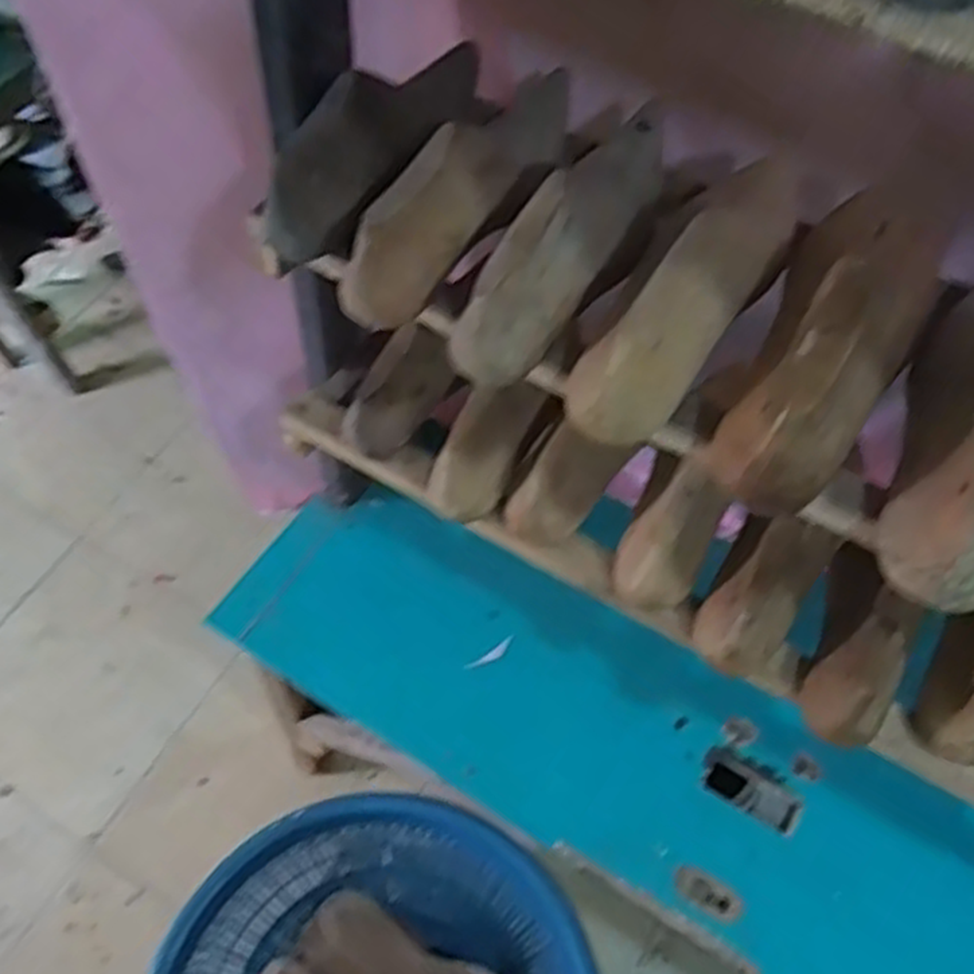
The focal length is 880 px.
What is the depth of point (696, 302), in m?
0.453
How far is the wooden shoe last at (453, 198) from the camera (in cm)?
54.4
